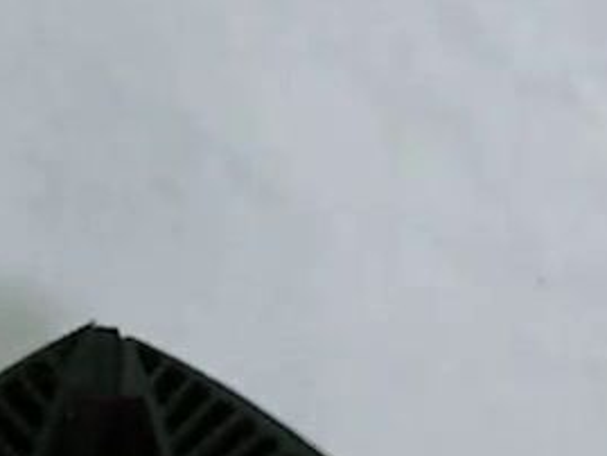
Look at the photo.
<question>Estimate the distance between the camera and the point at (120, 364).</question>
<answer>~4.8 inches.</answer>
<question>For my depth test, please say which of the point at (165, 434) and the point at (499, 393) is the farther object.</question>
<answer>The point at (499, 393).</answer>
<question>What's the distance to the point at (477, 445) from the camera position?</question>
<answer>~5.8 inches.</answer>
